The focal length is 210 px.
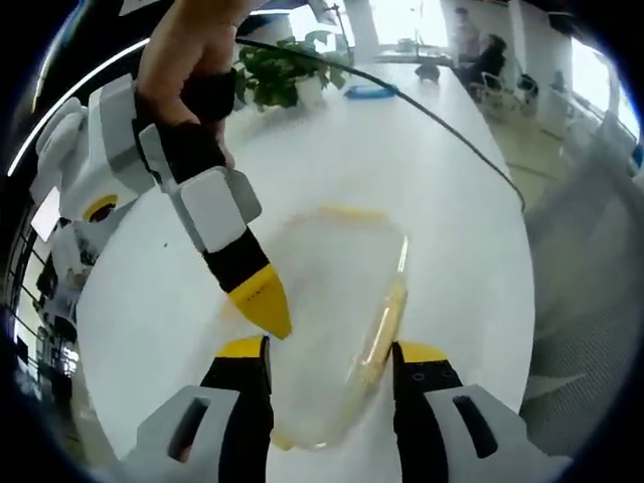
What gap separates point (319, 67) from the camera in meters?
0.485

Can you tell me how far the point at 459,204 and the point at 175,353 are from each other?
41.8 cm

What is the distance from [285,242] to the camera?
265 millimetres

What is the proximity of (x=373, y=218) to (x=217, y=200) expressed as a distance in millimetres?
204

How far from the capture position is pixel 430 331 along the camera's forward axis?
16.1cm

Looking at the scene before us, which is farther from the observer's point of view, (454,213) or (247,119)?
(247,119)

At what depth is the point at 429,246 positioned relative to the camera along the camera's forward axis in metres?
0.214

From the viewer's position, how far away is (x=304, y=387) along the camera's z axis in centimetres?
15.6

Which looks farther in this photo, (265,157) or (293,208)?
(265,157)

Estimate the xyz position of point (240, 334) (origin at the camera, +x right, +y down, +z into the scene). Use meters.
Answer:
(-0.093, 0.099, 0.200)

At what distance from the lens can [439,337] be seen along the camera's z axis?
6.12 inches

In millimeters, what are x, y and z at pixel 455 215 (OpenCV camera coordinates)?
(156, -32, 228)

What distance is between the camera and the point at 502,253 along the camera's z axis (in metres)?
0.181

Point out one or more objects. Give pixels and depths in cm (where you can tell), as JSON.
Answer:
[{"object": "green potted plant", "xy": [287, 65], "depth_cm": 42.8}, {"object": "dark cable", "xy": [444, 124]}, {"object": "long yellow latch", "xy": [383, 327], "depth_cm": 17.5}, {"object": "clear plastic food container", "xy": [331, 312]}, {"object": "round white table", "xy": [443, 212], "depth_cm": 23.5}]

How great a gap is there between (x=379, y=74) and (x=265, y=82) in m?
0.743

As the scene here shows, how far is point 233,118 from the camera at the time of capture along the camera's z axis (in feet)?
2.969

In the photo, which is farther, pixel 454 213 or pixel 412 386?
pixel 454 213

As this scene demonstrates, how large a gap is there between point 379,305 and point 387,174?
0.657 feet
